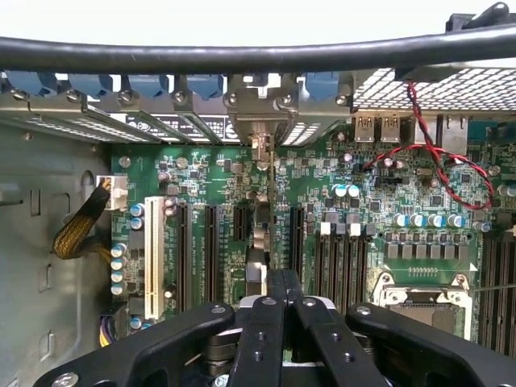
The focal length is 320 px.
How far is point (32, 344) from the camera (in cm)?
16.5
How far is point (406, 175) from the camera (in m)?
0.231
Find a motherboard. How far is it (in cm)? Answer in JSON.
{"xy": [379, 235], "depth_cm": 23.2}
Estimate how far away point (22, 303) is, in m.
0.158
